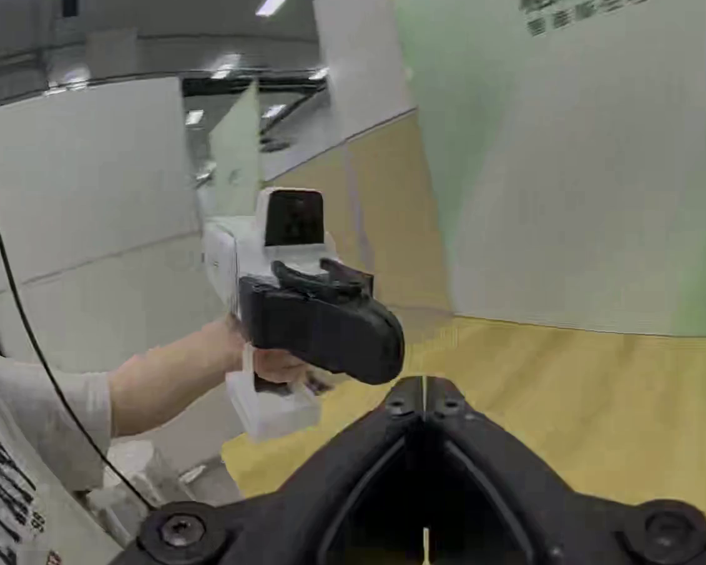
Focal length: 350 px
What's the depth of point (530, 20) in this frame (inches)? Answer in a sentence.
The depth of point (530, 20) is 23.8 inches.
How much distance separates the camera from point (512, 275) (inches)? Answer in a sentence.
Seen from the camera, point (512, 275) lies at a depth of 35.3 inches.
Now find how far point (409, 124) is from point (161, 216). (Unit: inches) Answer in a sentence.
The distance of point (161, 216) from point (409, 124) is about 49.4 inches.
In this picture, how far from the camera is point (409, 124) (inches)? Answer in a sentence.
The distance from the camera to point (409, 124) is 40.8 inches.
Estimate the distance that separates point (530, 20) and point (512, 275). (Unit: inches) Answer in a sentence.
The direct distance between point (530, 20) and point (512, 275) works out to 26.6 inches.
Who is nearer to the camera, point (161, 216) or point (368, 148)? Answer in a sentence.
Of point (161, 216) and point (368, 148), nearest the camera position is point (368, 148).
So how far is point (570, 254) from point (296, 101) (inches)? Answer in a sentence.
A string stretched from point (570, 254) to point (296, 101) would measure 284.2 inches.
